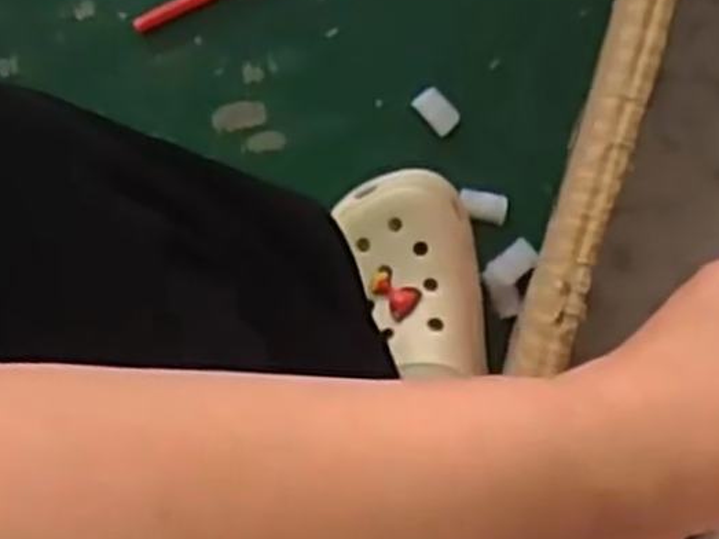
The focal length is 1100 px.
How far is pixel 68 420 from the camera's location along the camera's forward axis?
0.751ft

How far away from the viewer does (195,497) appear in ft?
0.778

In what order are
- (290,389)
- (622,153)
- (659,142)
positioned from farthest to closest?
1. (659,142)
2. (622,153)
3. (290,389)

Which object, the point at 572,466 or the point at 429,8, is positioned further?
the point at 429,8

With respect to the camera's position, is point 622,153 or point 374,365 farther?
point 374,365

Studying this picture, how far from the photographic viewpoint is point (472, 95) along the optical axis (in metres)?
0.674

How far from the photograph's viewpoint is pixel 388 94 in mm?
682

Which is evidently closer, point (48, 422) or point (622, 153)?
point (48, 422)

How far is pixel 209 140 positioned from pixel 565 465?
46.0 cm

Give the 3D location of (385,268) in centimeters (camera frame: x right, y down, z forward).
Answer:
(1.5, -0.1, 62.3)

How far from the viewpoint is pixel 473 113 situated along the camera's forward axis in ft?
2.205

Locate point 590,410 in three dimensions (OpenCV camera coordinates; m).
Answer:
(0.059, 0.036, 0.285)

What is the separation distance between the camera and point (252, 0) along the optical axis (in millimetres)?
697

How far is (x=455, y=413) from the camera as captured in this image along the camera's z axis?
0.276 m

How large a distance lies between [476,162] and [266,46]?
0.155m

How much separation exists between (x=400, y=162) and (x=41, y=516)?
0.480 metres

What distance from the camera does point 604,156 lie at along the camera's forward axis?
352 mm

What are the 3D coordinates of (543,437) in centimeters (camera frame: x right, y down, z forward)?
(4.6, 4.2, 27.9)

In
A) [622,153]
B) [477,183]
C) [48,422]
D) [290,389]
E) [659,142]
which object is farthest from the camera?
[477,183]

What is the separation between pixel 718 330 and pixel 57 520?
182 mm

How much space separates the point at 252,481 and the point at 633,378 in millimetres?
107

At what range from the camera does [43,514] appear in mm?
218

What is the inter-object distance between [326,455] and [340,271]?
1.000ft
